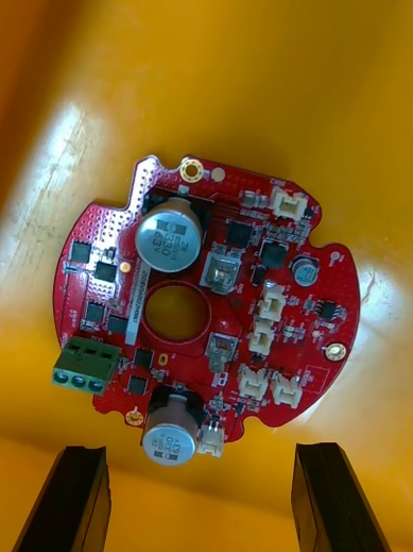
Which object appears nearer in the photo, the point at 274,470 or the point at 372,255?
the point at 372,255

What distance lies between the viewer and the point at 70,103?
107 millimetres

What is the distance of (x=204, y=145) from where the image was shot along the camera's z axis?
11.5cm

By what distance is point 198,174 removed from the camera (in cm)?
11.1

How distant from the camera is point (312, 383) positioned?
13.3cm

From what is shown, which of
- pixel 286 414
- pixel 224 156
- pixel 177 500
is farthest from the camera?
pixel 177 500

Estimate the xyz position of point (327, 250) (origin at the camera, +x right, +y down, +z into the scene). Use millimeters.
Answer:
(34, -7, 117)

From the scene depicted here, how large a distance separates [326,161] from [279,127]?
17 mm

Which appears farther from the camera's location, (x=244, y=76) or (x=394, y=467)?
(x=394, y=467)

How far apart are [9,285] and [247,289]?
7.2 centimetres

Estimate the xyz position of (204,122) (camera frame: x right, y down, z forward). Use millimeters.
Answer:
(-1, -42, 112)

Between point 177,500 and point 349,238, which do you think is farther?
point 177,500

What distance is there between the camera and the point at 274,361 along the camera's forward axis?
0.13 meters

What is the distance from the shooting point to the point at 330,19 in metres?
0.10

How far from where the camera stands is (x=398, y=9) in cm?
10.6

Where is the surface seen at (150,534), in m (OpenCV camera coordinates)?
(-0.020, 0.090, 0.148)

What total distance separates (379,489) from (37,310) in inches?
6.40

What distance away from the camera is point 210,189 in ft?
0.37

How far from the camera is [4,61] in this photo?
0.317 ft

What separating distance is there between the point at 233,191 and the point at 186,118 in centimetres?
2.3

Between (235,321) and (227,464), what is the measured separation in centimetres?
7.4

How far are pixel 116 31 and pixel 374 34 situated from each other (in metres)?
0.07

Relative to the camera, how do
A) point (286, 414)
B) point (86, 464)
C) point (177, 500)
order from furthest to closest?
point (177, 500)
point (286, 414)
point (86, 464)
